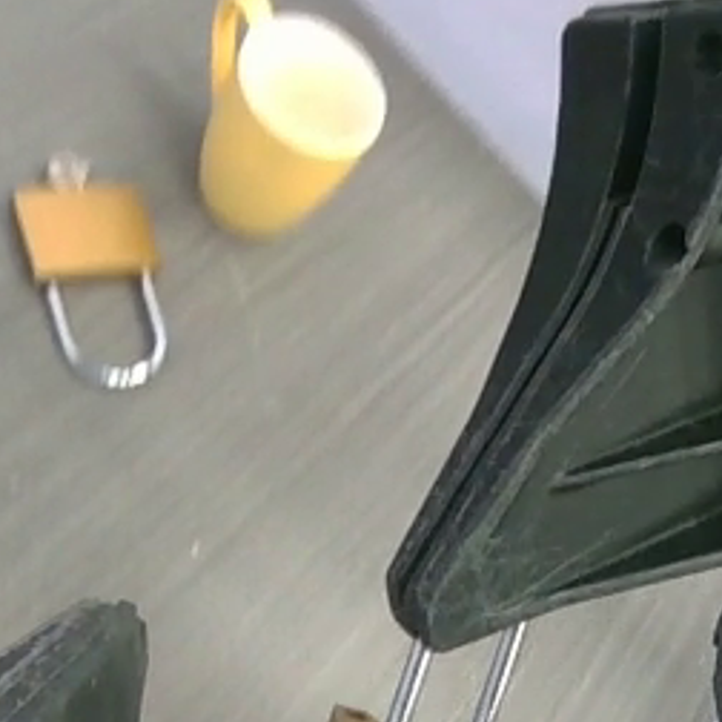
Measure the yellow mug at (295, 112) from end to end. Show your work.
True span ≈ 11.5 cm
Edge pixels: (285, 231), (304, 14)
Span in pixels = √((304 - 285)² + (231 - 14)²) = 218 px
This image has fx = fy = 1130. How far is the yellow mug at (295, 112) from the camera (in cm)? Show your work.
Distance = focal length × true span / span in pixels = 1130 × 11.5 / 218 = 59.6 cm
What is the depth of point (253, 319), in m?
0.634
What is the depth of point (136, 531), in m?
0.553
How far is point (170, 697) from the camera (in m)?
0.531
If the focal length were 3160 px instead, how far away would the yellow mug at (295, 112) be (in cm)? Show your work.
Distance = focal length × true span / span in pixels = 3160 × 11.5 / 218 = 166.7 cm
